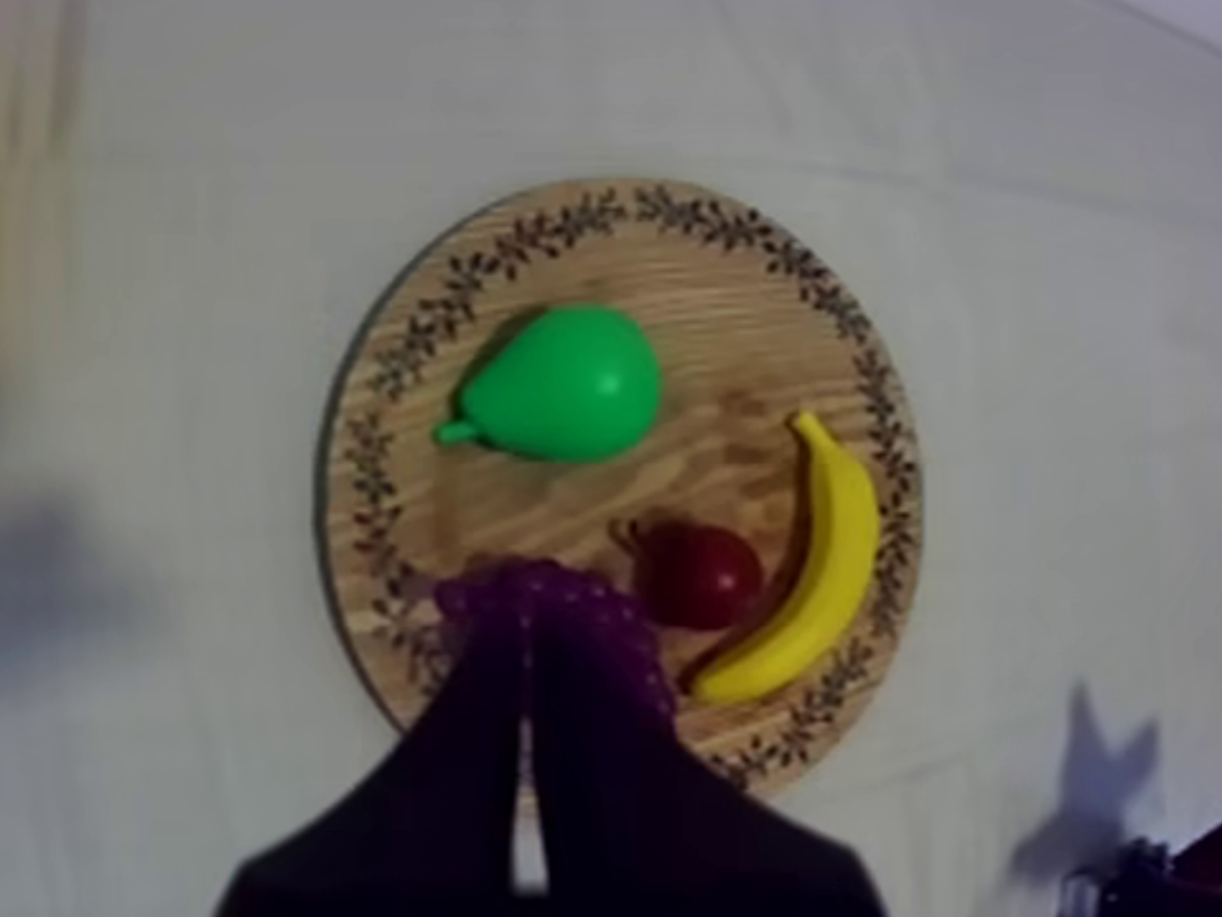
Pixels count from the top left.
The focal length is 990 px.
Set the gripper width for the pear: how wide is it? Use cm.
8.7
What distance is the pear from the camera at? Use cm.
41.8
